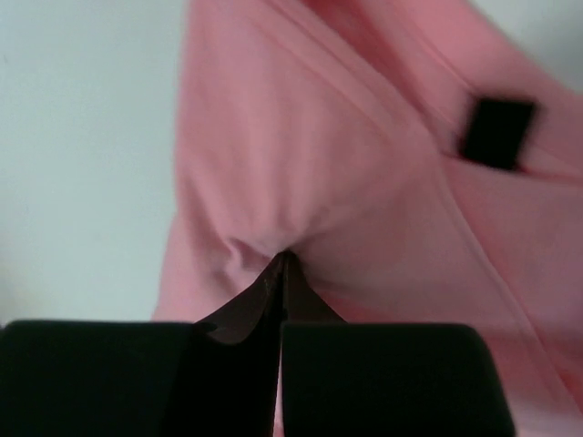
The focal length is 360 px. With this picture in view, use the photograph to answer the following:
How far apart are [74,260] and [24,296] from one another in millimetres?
135

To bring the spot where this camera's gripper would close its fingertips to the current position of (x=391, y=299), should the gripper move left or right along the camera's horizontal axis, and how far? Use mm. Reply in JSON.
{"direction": "right", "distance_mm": 40}

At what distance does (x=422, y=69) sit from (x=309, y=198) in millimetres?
54

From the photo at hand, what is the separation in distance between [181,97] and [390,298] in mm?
115

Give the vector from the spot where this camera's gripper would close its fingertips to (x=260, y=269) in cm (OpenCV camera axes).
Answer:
(-1.1, 0.4, 0.5)

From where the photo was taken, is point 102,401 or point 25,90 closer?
point 102,401

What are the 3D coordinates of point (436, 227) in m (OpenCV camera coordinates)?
(0.044, 0.004, 0.115)

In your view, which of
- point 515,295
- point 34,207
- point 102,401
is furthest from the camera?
point 34,207

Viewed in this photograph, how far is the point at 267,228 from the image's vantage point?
0.467 ft

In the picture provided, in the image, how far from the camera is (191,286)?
0.18 meters

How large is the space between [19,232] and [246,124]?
0.849 feet

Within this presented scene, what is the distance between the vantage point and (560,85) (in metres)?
0.09

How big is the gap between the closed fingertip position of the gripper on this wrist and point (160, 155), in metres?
0.08

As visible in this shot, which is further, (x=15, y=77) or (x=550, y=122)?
(x=15, y=77)

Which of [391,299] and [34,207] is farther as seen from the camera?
[34,207]

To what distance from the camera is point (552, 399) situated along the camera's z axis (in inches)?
4.64

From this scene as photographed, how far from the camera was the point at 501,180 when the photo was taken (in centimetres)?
10.1

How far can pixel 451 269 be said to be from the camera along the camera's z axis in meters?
0.12

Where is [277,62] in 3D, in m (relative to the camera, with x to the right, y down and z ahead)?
(-0.007, -0.051, 0.117)

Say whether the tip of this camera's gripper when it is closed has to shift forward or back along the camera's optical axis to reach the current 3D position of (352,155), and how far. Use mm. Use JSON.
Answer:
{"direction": "back", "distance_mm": 33}

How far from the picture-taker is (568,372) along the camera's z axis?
113mm

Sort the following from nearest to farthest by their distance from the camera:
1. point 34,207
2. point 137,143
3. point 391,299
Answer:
point 391,299, point 137,143, point 34,207

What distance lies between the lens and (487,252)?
11.1 cm

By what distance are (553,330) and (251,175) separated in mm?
114

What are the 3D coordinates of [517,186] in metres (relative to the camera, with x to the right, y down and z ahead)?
(0.062, -0.008, 0.100)

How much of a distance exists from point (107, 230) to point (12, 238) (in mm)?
145

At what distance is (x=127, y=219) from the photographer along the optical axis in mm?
202
